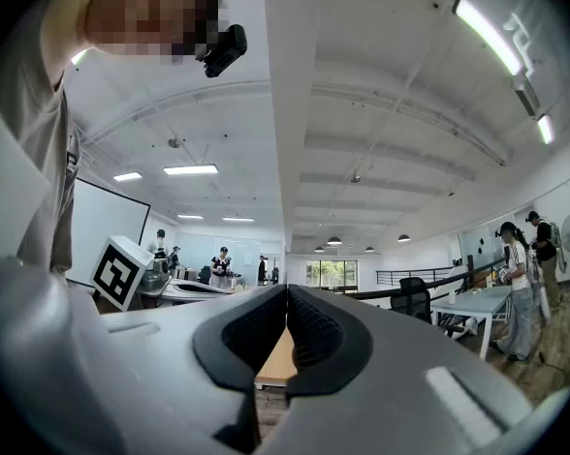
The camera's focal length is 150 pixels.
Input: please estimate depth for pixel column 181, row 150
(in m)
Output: about 2.905m
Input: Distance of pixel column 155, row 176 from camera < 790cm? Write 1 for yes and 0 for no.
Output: 1
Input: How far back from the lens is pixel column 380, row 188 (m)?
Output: about 3.937m
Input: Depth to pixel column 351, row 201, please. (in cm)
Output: about 527.0cm
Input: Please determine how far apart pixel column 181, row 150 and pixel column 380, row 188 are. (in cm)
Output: about 568.9cm
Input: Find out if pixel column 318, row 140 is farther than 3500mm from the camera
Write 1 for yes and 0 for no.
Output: 0
